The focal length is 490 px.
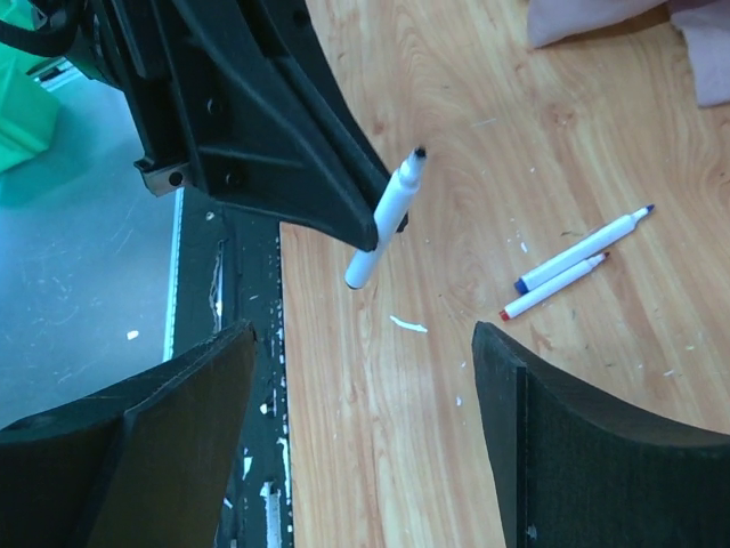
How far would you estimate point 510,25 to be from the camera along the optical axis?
1.534 ft

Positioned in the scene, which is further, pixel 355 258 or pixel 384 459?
pixel 384 459

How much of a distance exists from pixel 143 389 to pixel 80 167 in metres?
0.693

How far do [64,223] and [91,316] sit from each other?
0.171 m

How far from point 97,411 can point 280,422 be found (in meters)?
0.327

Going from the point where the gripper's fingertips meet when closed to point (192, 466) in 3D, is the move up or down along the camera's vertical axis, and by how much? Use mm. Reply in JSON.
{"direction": "down", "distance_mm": 21}

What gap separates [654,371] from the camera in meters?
0.301

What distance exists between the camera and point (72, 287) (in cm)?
56.7

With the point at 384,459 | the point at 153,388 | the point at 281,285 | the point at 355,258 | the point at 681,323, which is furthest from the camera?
the point at 281,285

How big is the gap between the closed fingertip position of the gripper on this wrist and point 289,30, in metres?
0.109

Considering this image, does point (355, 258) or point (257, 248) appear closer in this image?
point (355, 258)

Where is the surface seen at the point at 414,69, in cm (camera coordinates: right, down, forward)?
(5.1, -20.9, 49.6)

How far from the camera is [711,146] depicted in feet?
1.122

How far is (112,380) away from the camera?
0.482 m

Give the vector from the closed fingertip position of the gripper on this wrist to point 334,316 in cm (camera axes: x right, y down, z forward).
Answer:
(-2.4, 1.7, 26.3)

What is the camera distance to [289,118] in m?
0.163

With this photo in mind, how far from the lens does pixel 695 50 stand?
1.166 ft

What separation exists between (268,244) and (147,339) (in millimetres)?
151

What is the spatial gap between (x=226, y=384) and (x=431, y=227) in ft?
1.011

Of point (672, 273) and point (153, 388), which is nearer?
point (153, 388)

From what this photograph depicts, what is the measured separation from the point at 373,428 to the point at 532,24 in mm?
374

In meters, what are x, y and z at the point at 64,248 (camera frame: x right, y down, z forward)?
(-0.366, -0.031, 0.606)

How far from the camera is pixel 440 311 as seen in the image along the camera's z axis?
0.376m

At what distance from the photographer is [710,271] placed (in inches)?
12.21

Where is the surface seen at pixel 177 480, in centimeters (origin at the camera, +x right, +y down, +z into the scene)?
(-3.6, 3.9, 9.4)

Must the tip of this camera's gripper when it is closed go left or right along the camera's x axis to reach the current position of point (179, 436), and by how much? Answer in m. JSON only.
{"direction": "left", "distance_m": 0.035}

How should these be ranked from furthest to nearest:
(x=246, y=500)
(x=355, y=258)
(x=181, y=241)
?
(x=181, y=241)
(x=246, y=500)
(x=355, y=258)
